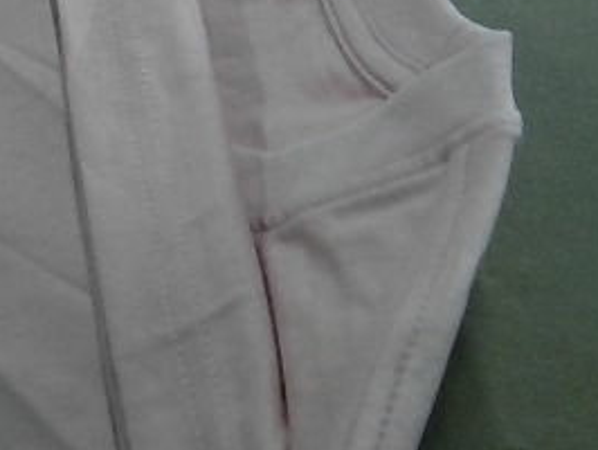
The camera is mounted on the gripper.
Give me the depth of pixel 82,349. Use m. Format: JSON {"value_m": 0.228}
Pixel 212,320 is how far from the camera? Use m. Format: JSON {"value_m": 0.215}
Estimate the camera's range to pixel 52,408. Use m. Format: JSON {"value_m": 0.224}
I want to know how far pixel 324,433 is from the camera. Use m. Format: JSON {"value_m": 0.199}
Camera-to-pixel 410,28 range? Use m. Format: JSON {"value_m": 0.241}
